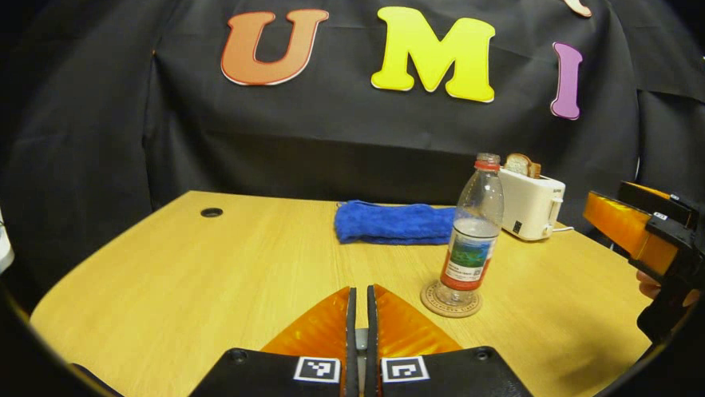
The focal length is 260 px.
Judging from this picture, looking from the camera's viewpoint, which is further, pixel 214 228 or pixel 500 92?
pixel 500 92

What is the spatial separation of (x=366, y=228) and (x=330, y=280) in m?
0.154

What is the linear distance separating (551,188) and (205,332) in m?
0.650

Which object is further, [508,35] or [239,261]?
[508,35]

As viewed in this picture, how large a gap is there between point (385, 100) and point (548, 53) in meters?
0.615

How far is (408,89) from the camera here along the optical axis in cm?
59.0

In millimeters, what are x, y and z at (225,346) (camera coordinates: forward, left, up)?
(197, 131, -174)

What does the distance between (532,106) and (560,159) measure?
0.694ft

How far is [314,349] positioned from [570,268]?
0.528 m

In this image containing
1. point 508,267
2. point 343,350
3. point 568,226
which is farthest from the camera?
point 568,226

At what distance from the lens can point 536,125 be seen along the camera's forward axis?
0.586 metres

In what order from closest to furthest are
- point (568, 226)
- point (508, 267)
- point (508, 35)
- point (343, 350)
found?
1. point (343, 350)
2. point (508, 267)
3. point (508, 35)
4. point (568, 226)

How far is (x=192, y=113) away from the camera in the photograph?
58.0 centimetres

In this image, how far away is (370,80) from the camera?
58.9 cm

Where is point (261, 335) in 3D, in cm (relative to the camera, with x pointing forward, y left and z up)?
(22.5, 9.9, -16.8)

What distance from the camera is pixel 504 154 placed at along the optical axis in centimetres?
62.5

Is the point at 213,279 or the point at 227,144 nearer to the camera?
the point at 213,279

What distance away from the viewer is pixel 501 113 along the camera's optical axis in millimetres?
586

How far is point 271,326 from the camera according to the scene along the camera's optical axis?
244 millimetres

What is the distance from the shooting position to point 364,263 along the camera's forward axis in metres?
0.402

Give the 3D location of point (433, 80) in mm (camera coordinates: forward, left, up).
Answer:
(576, -211, 349)

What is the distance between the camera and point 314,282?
0.340 metres

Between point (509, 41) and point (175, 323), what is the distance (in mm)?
1013
